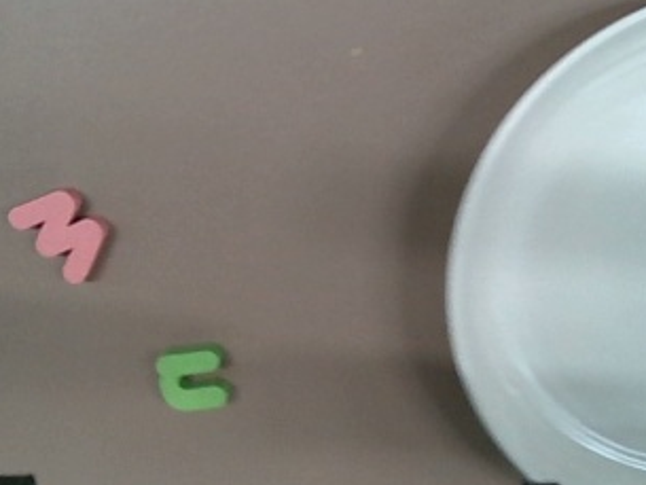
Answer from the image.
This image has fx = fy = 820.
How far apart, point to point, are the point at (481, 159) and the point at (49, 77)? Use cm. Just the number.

15.6

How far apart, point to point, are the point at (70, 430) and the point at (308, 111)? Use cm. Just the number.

15.8

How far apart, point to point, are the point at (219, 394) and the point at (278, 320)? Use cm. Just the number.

3.6

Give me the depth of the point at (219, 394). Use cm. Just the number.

31.5

